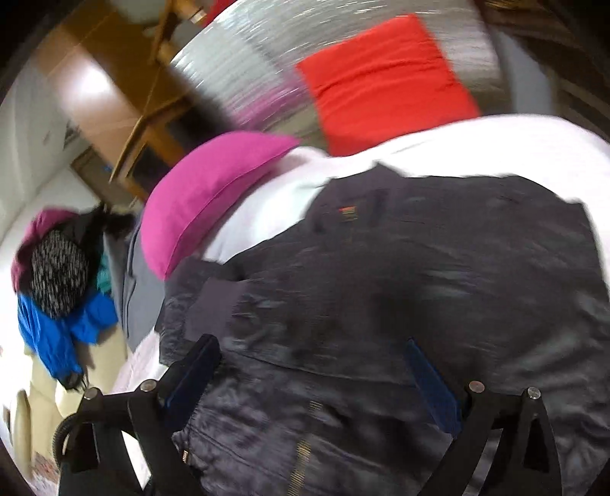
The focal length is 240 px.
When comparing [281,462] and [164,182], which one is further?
[164,182]

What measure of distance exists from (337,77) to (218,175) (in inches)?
15.41

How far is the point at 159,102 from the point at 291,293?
0.869 meters

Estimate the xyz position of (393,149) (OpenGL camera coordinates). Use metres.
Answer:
(0.135, 0.188, -0.318)

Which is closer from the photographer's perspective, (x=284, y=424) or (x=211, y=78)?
(x=284, y=424)

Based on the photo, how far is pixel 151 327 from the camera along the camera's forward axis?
480 millimetres

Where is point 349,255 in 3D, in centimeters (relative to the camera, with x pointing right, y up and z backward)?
(3.9, 1.2, -21.5)

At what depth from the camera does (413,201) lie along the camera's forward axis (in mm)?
210

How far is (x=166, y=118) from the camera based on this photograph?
0.587 metres

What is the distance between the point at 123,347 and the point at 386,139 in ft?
2.762

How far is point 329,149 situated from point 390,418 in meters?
0.511

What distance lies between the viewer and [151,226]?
1.111 ft

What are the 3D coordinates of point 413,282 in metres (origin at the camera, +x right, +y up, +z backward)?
(0.079, -0.010, -0.162)

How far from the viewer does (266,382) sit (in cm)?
17.9

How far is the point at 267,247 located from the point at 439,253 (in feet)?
0.720

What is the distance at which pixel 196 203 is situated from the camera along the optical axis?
13.80 inches

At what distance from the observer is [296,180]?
38.2cm

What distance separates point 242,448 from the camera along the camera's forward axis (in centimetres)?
14.7

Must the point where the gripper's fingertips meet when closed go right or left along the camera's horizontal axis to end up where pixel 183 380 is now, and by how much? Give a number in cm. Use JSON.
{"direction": "left", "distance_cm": 4.9}

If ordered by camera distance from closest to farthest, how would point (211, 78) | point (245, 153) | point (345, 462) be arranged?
point (345, 462) < point (245, 153) < point (211, 78)

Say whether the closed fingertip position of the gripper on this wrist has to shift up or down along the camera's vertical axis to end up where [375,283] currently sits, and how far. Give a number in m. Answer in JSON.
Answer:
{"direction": "up", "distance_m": 0.025}

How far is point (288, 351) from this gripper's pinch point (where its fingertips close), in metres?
0.067

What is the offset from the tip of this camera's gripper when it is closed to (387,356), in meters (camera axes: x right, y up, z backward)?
(0.051, -0.021, -0.012)

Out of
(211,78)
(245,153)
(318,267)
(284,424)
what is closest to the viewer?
(284,424)

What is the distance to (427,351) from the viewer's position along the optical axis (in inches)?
3.49

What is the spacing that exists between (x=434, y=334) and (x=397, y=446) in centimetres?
7.6

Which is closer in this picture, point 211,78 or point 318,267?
point 318,267
